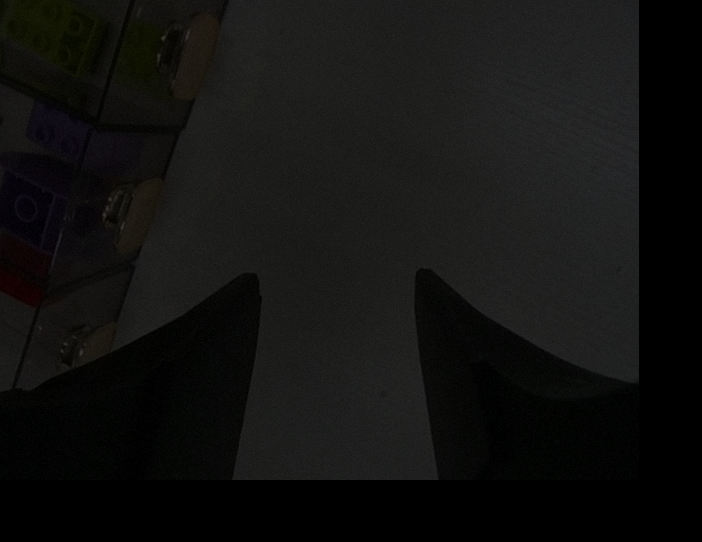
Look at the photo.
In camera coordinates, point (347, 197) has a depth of 25.5 cm.
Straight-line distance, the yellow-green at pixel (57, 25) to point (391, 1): 16.7 cm.
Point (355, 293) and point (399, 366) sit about 4.4 cm from each other.
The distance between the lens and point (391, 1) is 23.3 cm.
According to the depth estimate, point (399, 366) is 26.3 cm from the camera.
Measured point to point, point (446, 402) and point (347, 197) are 16.8 cm apart.
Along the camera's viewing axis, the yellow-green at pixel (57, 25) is 25.8 cm out.
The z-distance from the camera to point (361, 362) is 26.9 cm.
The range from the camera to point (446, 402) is 9.5 cm.
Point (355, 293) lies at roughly 26.3 cm from the camera.
